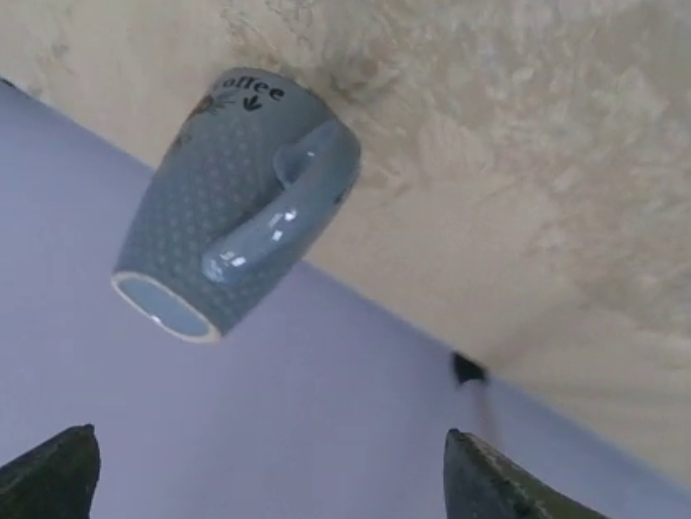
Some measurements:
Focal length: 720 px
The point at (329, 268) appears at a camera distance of 37 centimeters.
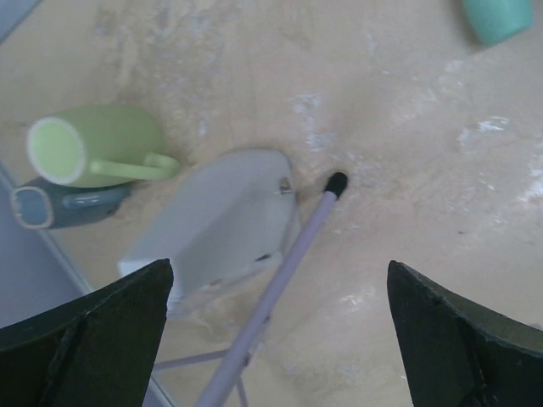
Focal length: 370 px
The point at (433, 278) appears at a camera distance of 36 centimeters.
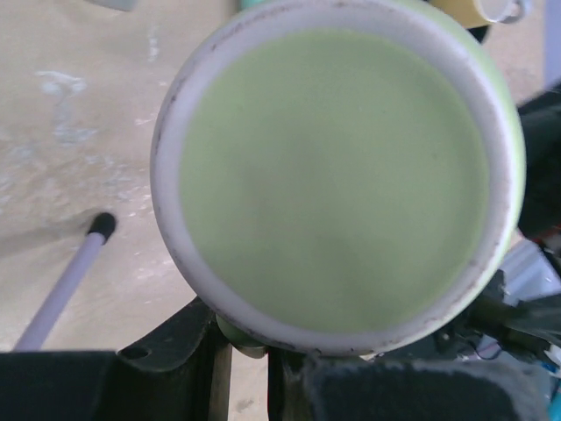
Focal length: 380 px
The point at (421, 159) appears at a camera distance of 7 centimeters.
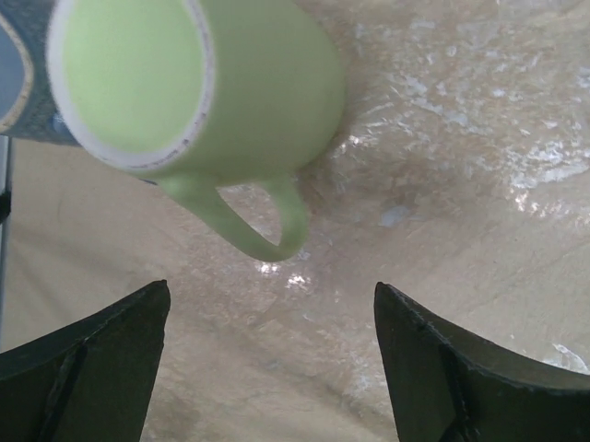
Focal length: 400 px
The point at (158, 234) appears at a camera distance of 24 centimeters.
